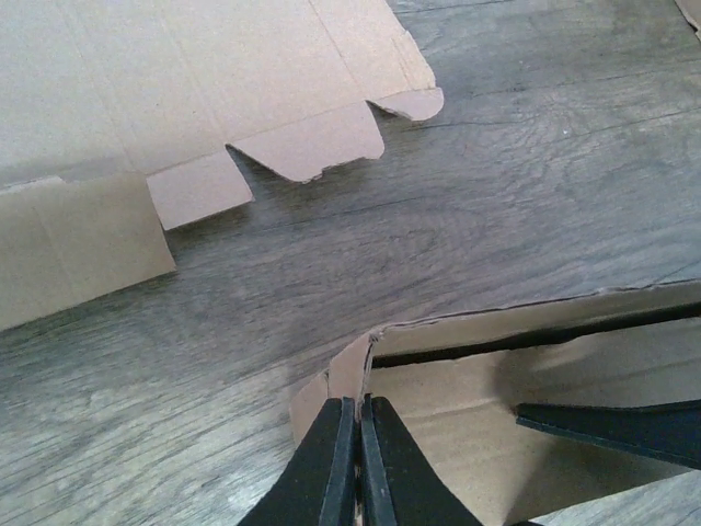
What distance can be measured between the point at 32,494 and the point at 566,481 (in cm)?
20.0

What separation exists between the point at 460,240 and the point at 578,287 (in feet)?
0.271

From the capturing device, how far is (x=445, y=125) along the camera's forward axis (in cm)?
27.4

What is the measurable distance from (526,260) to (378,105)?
130 mm

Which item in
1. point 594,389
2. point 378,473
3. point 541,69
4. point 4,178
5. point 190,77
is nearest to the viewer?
point 378,473

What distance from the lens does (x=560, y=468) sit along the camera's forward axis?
0.427 feet

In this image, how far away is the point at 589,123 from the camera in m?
0.308

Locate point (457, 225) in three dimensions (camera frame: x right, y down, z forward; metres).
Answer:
(0.061, -0.025, 0.256)

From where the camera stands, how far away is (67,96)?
0.704ft

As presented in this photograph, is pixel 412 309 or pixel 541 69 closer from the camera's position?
pixel 412 309

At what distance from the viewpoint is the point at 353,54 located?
0.268 m

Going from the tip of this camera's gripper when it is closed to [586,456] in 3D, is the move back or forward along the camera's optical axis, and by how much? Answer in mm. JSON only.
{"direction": "forward", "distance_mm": 37}

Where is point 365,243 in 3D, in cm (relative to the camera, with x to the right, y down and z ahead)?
(0.6, -1.3, 23.7)

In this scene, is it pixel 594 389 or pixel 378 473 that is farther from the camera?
pixel 594 389

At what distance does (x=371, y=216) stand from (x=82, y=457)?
177mm

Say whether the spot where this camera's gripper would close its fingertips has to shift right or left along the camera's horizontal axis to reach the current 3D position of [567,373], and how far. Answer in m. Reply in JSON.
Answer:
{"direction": "right", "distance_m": 0.070}

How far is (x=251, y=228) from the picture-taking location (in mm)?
224

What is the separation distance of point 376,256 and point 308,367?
7.0cm

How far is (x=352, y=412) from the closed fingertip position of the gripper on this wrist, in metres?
0.013

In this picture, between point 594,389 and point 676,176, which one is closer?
point 594,389

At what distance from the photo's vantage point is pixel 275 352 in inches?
8.25

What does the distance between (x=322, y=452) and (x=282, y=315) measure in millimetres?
151

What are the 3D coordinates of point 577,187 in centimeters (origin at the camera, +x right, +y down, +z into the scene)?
(15.0, -5.3, 28.8)

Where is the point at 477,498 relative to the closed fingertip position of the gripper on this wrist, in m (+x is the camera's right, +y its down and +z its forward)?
(0.034, 0.032, 0.027)

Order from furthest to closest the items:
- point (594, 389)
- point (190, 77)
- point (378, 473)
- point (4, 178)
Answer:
point (190, 77), point (4, 178), point (594, 389), point (378, 473)

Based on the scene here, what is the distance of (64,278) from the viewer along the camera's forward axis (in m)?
0.173

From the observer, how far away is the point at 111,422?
0.184 metres
